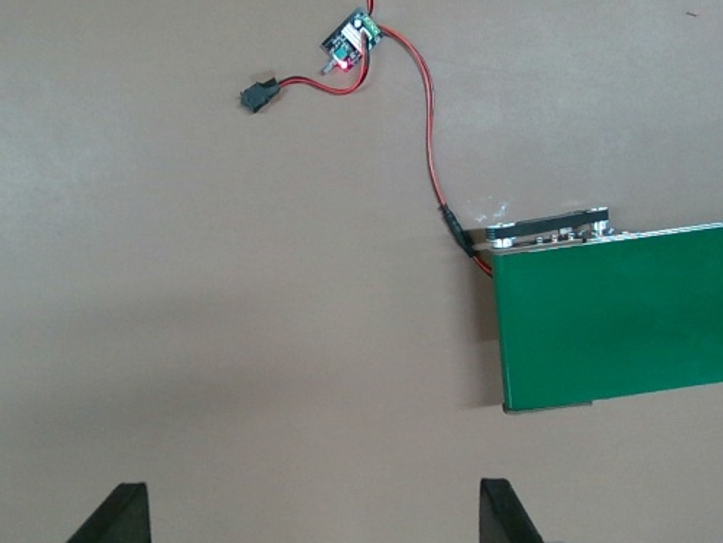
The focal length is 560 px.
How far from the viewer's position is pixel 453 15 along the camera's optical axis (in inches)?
21.03

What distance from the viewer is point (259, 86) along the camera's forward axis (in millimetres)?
528

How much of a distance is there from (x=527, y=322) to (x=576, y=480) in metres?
0.23

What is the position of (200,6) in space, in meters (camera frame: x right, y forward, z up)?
(-0.152, 0.526, 0.249)

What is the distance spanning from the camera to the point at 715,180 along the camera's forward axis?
566 mm

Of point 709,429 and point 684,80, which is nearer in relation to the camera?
point 684,80

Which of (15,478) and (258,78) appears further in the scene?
(15,478)

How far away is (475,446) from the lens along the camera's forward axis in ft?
1.99

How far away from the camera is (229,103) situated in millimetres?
541

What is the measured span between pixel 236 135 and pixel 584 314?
37.0 cm

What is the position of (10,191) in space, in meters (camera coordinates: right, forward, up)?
(-0.348, 0.547, 0.079)

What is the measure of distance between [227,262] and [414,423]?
25.9cm

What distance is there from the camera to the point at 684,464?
2.020ft

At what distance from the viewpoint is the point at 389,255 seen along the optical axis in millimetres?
569

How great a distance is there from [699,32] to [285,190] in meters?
0.43

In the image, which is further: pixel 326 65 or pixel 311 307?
pixel 311 307

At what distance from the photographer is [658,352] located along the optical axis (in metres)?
0.52
